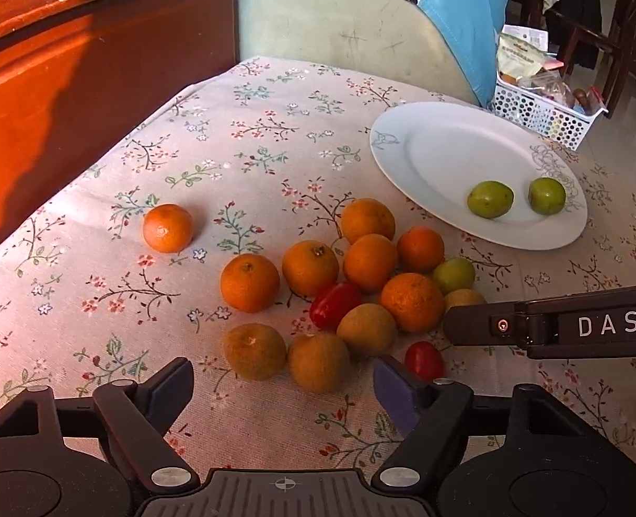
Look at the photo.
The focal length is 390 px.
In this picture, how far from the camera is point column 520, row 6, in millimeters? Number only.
2179
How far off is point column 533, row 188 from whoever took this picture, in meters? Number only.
0.273
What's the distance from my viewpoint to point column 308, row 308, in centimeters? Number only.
21.1
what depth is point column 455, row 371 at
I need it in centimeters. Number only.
18.7
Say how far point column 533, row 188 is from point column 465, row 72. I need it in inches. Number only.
7.4
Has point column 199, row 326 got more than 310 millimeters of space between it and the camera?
No
